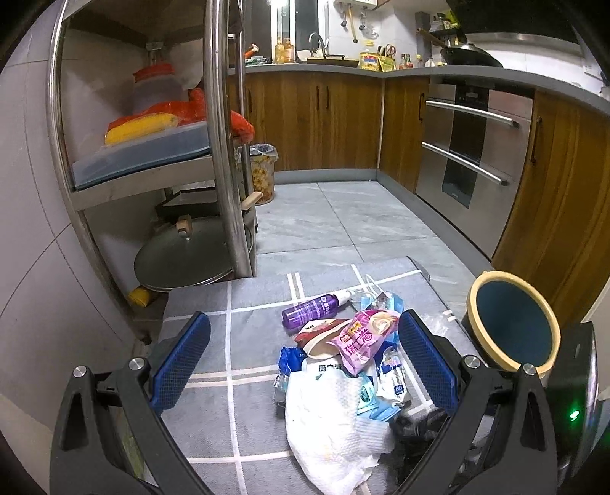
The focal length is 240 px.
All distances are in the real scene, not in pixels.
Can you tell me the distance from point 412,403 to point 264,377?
0.20 meters

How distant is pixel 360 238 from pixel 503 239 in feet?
1.95

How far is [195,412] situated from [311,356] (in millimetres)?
176

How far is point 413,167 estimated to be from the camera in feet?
3.65

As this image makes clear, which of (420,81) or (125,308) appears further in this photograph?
(420,81)

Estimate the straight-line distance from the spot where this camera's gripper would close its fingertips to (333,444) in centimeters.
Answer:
16.0

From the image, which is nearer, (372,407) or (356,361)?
(372,407)

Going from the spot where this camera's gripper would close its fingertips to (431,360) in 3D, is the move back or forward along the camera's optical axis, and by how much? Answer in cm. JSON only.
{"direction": "back", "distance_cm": 5.7}

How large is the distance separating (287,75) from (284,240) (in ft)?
3.24

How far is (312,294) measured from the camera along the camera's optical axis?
0.41 meters

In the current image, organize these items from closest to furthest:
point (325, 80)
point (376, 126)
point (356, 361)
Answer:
1. point (356, 361)
2. point (325, 80)
3. point (376, 126)

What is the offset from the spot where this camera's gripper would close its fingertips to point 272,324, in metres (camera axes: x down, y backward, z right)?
(0.084, -0.230, -0.048)

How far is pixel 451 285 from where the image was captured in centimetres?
72.8

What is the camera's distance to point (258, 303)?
39.5 centimetres

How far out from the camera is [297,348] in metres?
0.30

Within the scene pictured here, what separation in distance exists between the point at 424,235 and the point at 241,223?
913mm

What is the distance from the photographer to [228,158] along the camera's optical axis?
0.33 meters

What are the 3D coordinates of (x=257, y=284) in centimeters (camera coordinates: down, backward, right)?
(6.5, -43.2, -8.4)

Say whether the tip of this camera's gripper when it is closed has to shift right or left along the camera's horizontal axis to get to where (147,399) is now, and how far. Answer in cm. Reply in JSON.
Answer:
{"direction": "left", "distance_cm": 4.7}

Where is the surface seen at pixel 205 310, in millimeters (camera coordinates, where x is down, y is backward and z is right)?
(107, -377, -169)

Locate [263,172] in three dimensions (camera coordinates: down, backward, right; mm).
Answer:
(-403, -1162, -204)

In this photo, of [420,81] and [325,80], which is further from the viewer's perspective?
[325,80]

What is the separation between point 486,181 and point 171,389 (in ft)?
3.15

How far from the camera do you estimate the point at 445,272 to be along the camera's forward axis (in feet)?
2.58

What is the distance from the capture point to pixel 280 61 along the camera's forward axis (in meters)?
1.44

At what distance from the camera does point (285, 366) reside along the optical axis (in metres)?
0.28

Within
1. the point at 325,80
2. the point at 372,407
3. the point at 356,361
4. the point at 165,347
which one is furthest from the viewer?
the point at 325,80
